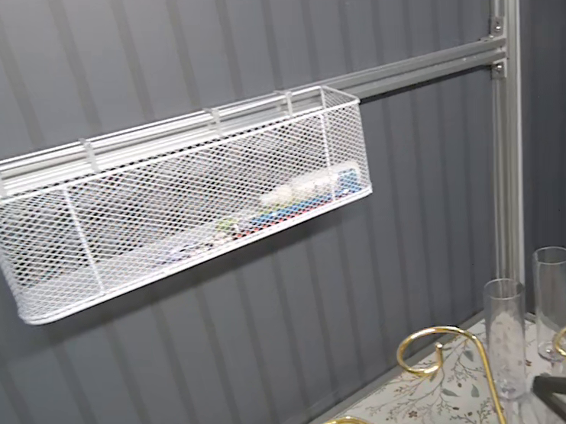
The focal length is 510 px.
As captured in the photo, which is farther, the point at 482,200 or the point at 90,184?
the point at 482,200

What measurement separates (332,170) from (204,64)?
18.8cm

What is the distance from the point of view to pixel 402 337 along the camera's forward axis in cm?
88.6

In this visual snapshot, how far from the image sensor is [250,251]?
2.327 ft

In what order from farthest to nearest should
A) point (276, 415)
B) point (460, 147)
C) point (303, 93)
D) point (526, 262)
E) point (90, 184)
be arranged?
point (526, 262)
point (460, 147)
point (276, 415)
point (303, 93)
point (90, 184)

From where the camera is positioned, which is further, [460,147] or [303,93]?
[460,147]

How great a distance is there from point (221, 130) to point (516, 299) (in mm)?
392

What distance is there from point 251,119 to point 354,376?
17.38 inches

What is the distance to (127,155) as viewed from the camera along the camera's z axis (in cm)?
59.3

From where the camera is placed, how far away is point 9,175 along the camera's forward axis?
1.792 ft

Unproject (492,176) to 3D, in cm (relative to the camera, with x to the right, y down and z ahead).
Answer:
(39.3, -6.0, 92.4)

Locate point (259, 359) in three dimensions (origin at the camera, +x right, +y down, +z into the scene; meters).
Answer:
(-0.031, 0.204, 0.747)

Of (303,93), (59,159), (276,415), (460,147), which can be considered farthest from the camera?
(460,147)

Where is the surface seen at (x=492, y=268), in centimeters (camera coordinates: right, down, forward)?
(42.2, 10.7, 97.9)

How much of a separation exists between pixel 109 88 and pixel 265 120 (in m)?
0.180

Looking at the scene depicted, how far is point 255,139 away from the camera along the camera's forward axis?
0.570 metres

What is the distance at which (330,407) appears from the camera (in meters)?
0.834

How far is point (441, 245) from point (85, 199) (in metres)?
0.621

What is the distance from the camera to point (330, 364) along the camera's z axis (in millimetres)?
817

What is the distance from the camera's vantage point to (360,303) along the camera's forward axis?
0.822m

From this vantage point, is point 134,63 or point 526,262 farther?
point 526,262

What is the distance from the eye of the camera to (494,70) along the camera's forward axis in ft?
2.833

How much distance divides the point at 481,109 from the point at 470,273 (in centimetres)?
28.7
